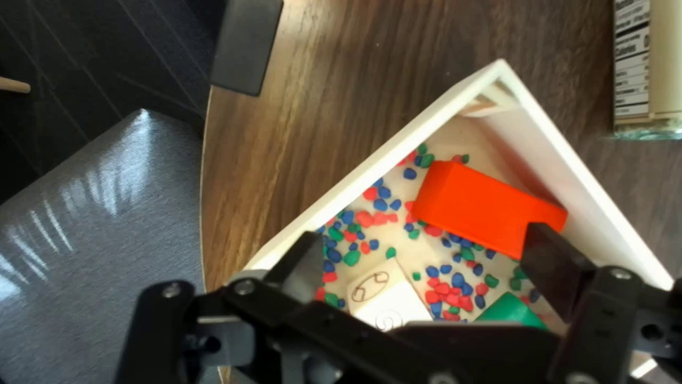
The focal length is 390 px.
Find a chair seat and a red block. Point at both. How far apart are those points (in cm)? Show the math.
Chair seat: at (118, 250), depth ≈ 85.0 cm
Red block: at (480, 208), depth ≈ 17.7 cm
Gap across the image ≈ 56.5 cm
Depth gap = 85.0 - 17.7 = 67.3 cm
Straight-line distance = √(gap across the image² + depth gap²) = √(56.5² + 67.3²) = 87.9 cm
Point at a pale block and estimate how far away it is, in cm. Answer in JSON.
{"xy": [389, 295], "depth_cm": 18.3}
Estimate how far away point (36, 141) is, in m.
1.24
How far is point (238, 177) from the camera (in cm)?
20.6
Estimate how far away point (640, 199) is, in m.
0.21
